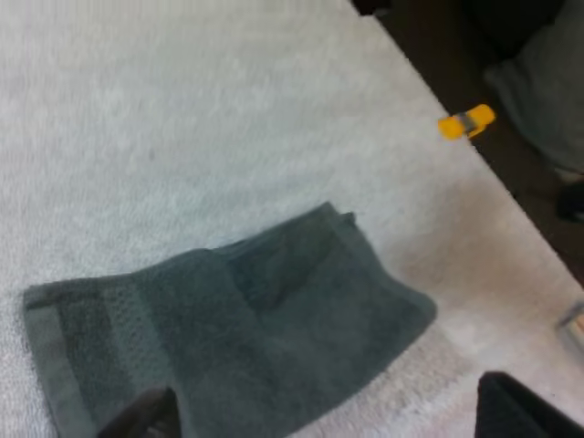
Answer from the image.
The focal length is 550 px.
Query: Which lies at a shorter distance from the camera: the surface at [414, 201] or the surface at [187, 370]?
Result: It looks like the surface at [187, 370] is nearer.
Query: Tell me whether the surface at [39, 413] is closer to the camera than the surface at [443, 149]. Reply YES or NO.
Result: YES
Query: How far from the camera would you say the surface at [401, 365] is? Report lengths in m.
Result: Looks like 0.413 m.
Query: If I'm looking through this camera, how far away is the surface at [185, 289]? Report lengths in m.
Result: About 0.361 m from the camera.
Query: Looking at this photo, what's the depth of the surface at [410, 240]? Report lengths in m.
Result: Around 0.504 m.
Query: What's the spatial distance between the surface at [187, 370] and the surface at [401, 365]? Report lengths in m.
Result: Approximately 0.164 m.
